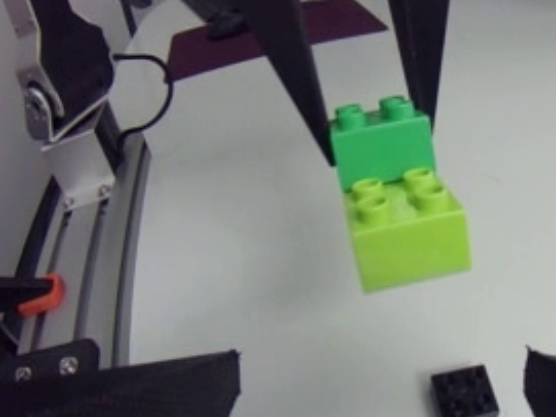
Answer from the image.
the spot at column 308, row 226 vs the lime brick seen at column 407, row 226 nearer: the lime brick seen at column 407, row 226
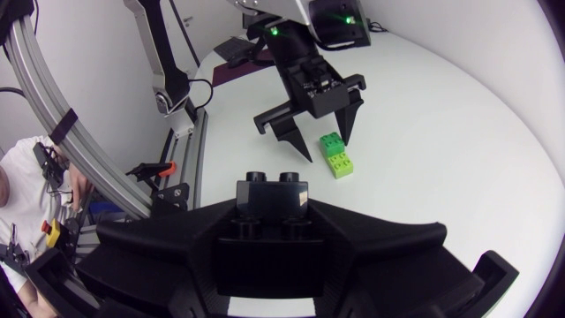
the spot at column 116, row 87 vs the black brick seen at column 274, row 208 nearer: the black brick seen at column 274, row 208
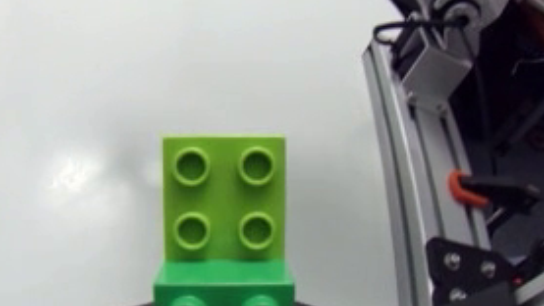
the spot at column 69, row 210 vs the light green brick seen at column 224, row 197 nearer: the light green brick seen at column 224, row 197
